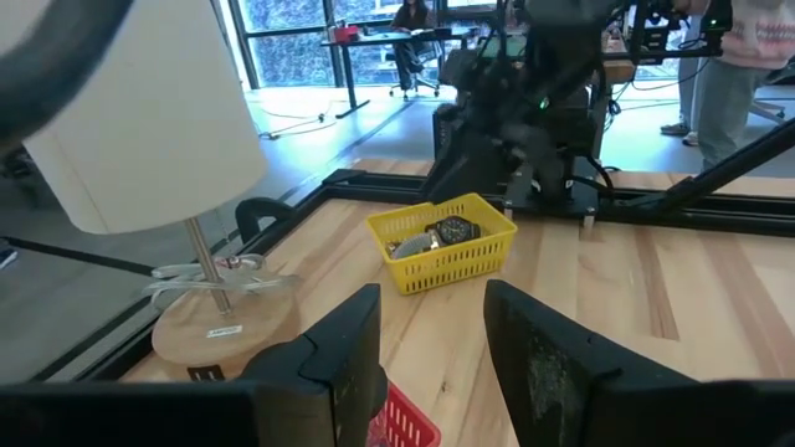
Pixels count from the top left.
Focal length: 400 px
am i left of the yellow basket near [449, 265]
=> Yes.
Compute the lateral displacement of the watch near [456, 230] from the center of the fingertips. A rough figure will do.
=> Right: 6 centimeters.
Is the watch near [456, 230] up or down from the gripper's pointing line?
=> Down.
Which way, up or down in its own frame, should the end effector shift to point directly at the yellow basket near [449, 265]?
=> Down.
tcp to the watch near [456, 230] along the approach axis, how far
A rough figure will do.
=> About 37 centimeters.
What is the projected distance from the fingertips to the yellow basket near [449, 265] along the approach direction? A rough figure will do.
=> About 30 centimeters.
